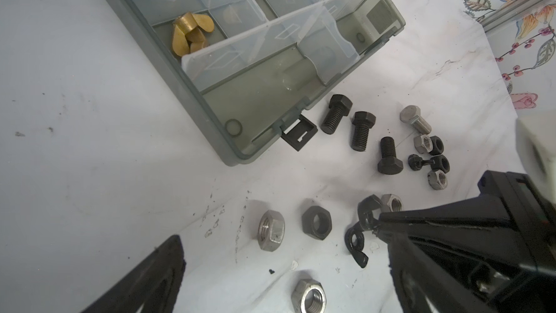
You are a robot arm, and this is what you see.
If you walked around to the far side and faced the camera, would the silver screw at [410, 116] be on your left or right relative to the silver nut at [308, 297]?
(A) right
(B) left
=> (B) left
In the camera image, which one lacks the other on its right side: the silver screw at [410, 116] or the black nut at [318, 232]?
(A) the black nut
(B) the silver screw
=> (B) the silver screw
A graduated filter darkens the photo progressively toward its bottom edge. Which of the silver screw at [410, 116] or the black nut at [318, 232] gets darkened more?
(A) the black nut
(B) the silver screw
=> (A) the black nut
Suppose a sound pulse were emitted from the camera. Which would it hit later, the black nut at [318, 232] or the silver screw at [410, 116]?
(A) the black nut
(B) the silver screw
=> (B) the silver screw
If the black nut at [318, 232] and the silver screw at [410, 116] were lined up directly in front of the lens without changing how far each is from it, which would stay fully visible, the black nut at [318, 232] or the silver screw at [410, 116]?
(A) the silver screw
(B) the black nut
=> (B) the black nut
